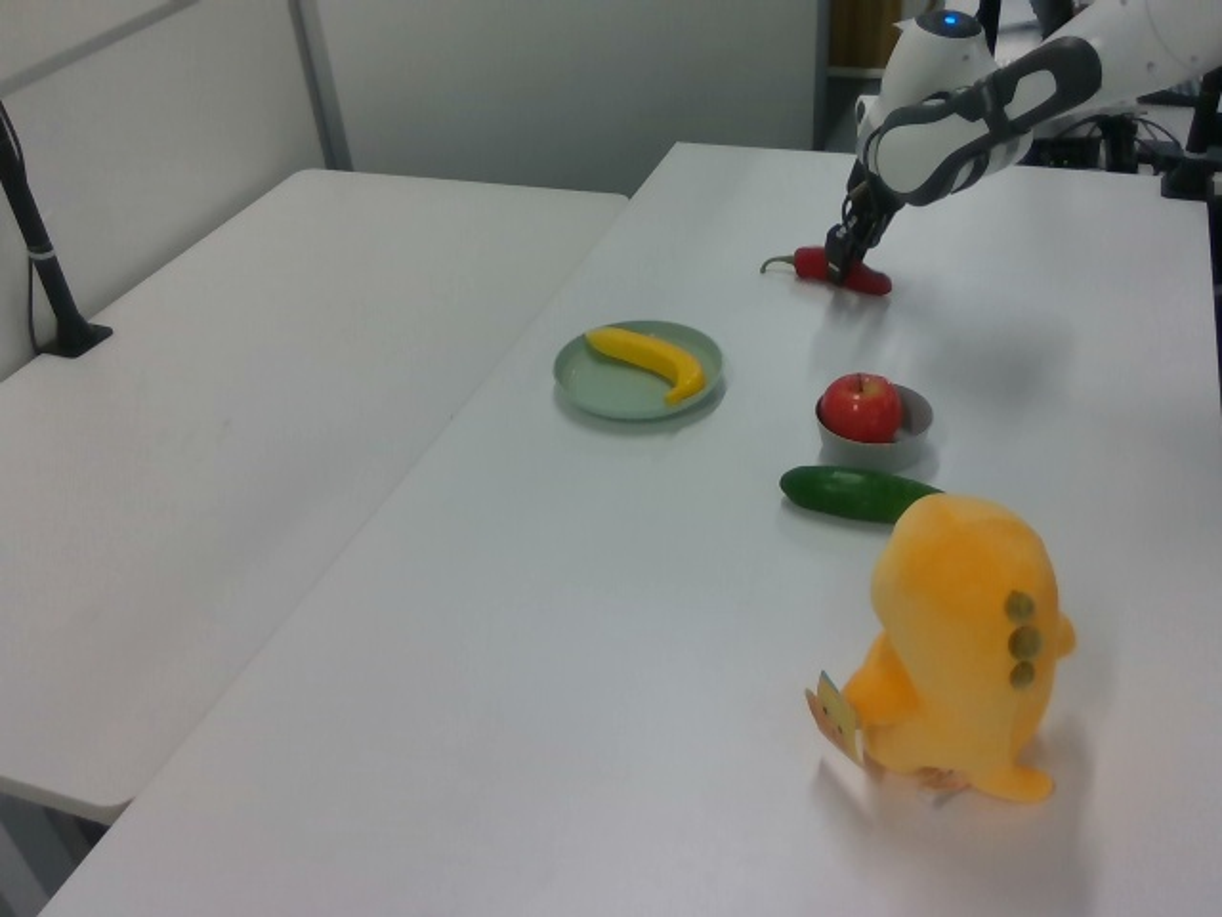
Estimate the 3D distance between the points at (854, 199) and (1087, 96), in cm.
36.7
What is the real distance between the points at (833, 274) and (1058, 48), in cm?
46.7
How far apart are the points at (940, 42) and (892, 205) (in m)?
0.21
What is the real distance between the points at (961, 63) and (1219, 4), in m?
0.30
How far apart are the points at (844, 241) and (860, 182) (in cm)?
7.0
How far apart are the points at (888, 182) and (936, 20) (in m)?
0.18
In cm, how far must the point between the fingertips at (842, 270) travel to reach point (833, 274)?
3.9
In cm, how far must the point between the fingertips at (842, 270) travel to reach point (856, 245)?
7.5
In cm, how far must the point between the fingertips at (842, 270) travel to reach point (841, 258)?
8.7
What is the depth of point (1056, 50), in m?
1.03
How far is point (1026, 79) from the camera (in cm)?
105.9
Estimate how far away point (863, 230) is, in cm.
141.4
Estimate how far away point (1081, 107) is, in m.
1.06
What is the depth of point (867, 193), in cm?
136.1
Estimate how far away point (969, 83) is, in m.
1.21
